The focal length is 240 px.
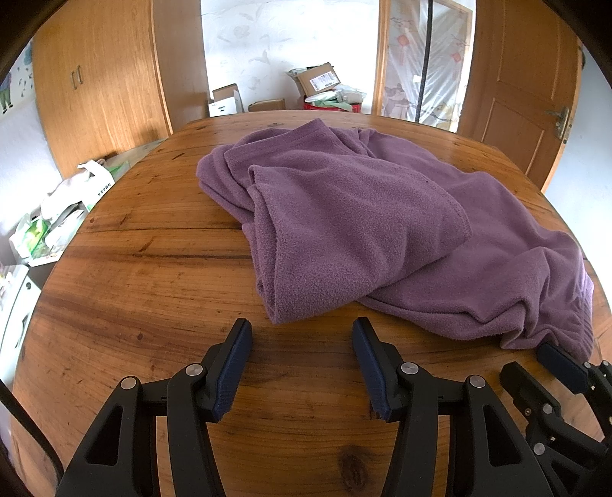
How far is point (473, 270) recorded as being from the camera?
5.45 inches

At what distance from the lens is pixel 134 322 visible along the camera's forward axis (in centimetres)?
11.5

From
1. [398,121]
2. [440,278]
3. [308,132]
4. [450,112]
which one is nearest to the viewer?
[440,278]

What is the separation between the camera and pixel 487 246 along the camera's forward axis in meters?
0.15

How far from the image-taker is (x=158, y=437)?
0.08m

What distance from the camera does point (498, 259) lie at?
0.460 feet

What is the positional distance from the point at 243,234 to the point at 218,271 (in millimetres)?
35

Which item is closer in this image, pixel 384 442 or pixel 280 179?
pixel 384 442

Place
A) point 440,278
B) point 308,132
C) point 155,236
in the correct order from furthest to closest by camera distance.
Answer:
point 308,132
point 155,236
point 440,278

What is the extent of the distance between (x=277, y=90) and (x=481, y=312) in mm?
1373

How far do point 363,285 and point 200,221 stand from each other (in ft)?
0.44

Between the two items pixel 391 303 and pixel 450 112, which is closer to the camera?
pixel 391 303

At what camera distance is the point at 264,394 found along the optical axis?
0.318ft

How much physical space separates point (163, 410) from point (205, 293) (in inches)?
3.09

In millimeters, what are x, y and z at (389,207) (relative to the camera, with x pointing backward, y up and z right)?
(-129, 33, 49)

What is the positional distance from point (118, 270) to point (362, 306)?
178mm

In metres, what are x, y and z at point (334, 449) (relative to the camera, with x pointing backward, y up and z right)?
(-0.080, -0.082, 0.013)

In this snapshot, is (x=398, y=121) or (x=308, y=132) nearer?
(x=308, y=132)

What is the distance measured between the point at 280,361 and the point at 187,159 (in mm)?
272

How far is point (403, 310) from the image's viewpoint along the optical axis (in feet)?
0.41

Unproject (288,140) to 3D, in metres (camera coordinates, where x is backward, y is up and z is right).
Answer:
(-0.192, 0.110, -0.014)

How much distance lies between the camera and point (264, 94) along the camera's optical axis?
105.0cm

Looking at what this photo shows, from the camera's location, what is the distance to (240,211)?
16.4 centimetres
